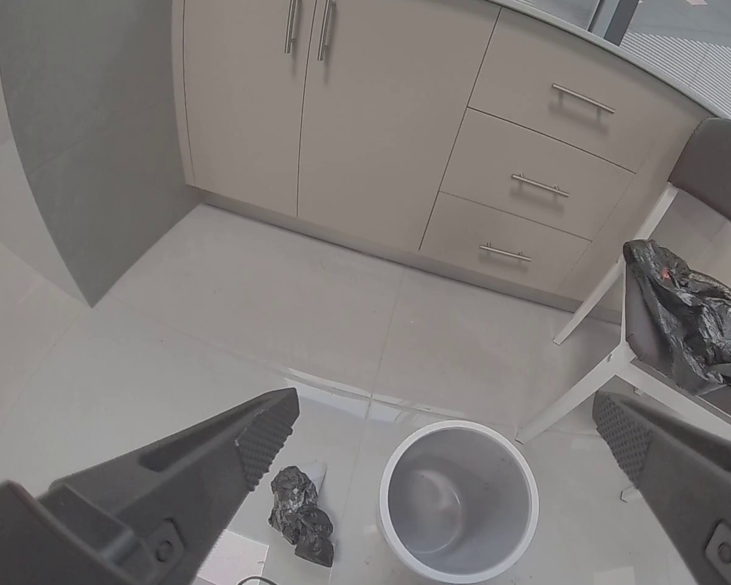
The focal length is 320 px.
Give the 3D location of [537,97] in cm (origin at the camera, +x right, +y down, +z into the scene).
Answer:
(34.1, -40.0, 50.4)

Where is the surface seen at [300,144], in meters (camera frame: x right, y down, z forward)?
(-0.176, -0.366, 0.756)

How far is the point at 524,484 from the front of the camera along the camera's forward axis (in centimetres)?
40.9

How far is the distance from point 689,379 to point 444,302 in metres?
0.69

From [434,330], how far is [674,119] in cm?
82.0

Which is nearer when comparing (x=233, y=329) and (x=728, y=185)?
(x=728, y=185)

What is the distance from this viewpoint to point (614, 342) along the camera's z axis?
0.91 m

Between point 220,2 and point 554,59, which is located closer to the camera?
point 554,59

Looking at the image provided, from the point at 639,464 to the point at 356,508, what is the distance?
0.65 metres

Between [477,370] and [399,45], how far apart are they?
2.642 feet

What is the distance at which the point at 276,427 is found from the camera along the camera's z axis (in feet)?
0.32

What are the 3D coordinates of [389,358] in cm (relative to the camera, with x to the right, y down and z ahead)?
(5.8, 16.7, 81.0)

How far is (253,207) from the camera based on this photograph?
3.376 ft

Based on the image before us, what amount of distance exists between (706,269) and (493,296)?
0.73m

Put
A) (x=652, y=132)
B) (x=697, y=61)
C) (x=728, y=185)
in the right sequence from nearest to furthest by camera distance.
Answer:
(x=728, y=185)
(x=652, y=132)
(x=697, y=61)

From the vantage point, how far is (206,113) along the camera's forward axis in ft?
2.48

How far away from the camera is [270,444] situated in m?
0.09

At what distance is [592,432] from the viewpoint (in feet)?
2.27

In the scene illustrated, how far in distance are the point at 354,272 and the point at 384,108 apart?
497 mm

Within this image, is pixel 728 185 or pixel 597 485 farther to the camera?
pixel 597 485

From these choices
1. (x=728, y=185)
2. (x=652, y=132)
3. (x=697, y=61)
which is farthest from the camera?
(x=697, y=61)

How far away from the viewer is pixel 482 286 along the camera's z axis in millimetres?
1010

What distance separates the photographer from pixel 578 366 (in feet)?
2.73
